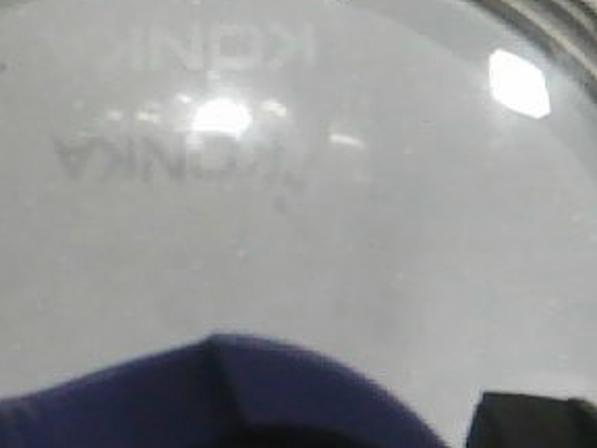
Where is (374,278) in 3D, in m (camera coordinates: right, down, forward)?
(0.012, 0.009, 0.159)

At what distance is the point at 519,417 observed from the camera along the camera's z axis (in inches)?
4.22

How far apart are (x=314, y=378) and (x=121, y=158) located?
0.245ft

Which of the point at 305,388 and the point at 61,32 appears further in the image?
the point at 61,32

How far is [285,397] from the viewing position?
89 mm

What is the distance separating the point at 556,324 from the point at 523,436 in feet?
0.199

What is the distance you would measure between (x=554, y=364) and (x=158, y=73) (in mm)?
76

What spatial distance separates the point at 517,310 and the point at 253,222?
0.043 meters

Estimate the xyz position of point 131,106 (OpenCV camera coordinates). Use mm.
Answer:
(-26, -18, 154)

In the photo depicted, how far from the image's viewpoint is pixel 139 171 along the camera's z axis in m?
0.155

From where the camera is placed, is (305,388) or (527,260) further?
(527,260)

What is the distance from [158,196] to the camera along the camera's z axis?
0.156 meters

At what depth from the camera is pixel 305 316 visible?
15.9cm

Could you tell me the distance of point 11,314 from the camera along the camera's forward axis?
0.508 feet

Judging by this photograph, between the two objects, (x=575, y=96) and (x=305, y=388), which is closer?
(x=305, y=388)

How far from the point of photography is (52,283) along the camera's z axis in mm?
155

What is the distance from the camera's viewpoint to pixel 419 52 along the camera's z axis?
0.157 m

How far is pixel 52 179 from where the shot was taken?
0.154 meters

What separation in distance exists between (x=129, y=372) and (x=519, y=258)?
8.7 cm

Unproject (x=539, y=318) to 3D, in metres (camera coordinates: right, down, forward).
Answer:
(0.037, 0.015, 0.162)
